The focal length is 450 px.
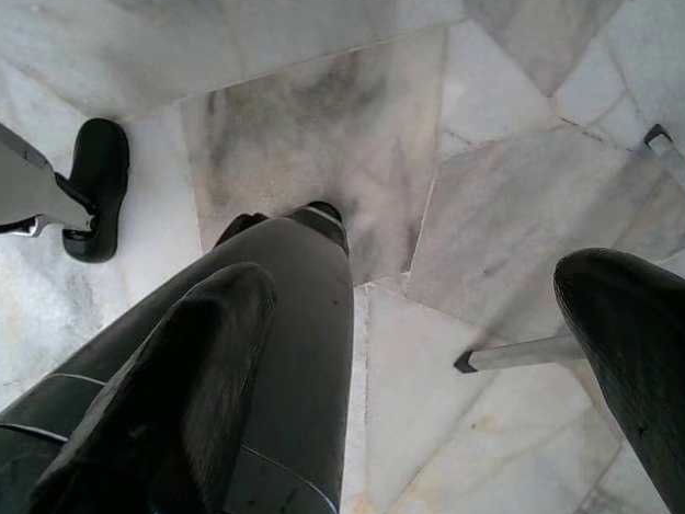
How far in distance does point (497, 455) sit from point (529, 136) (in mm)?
468

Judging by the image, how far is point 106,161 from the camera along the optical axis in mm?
543

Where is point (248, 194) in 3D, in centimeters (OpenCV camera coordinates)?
(-12.2, -8.1, 57.8)

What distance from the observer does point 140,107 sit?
0.548 metres

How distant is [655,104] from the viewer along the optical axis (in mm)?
582

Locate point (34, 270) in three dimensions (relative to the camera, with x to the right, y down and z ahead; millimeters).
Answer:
(-403, 17, 584)

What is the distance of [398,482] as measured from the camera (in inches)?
26.52

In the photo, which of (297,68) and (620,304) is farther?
(297,68)

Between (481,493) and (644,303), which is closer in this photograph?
(644,303)

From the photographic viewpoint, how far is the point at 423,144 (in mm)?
577

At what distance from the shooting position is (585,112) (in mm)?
579

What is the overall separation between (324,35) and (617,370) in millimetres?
554

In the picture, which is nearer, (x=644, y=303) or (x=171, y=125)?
(x=644, y=303)

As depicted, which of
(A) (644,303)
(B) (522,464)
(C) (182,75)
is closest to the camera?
(A) (644,303)

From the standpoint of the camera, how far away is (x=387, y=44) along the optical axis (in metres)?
0.551

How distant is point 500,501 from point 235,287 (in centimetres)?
76.0

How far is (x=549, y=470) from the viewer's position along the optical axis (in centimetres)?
68.5

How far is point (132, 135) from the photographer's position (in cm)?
55.5

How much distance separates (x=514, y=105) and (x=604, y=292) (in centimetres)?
56.2

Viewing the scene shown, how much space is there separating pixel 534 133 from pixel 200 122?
432 mm

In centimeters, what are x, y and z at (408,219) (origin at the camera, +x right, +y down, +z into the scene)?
(8.8, -5.0, 59.5)

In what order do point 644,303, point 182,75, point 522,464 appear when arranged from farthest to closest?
point 522,464 > point 182,75 > point 644,303
